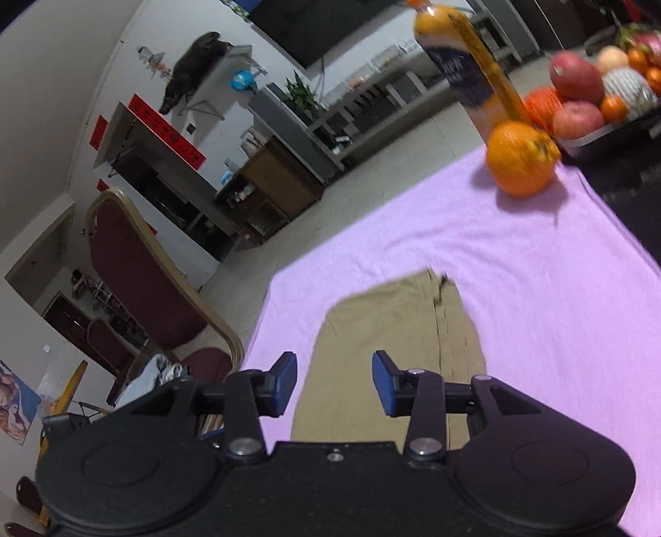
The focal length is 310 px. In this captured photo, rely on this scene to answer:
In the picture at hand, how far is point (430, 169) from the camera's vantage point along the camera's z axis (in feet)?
4.690

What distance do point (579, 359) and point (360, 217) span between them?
1.519 metres

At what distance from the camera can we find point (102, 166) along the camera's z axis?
9.113ft

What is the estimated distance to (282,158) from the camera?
218.7 centimetres

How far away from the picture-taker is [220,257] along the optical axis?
3.827 m

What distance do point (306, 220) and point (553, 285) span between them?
2.109 meters

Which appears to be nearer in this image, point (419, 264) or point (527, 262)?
point (527, 262)

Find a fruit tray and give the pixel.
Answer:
[599,95]

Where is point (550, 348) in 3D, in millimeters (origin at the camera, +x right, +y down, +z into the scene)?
(182, 53, 213)

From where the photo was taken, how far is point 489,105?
1.068ft

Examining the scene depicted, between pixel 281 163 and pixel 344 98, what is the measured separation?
676 millimetres

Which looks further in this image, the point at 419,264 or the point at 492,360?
the point at 419,264

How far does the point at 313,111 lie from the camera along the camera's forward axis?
2.064 metres

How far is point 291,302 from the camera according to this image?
62.0cm

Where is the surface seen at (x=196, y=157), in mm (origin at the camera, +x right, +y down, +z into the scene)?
(-1343, -1222, 2516)

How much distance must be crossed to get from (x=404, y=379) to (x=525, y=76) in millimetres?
2164

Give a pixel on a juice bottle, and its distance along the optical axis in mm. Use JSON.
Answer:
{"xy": [467, 66], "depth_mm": 294}

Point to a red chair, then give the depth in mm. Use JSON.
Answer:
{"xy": [141, 281], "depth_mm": 651}

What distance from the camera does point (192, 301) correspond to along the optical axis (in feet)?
2.033

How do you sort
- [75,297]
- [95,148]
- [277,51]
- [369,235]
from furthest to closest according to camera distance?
[75,297] → [95,148] → [277,51] → [369,235]
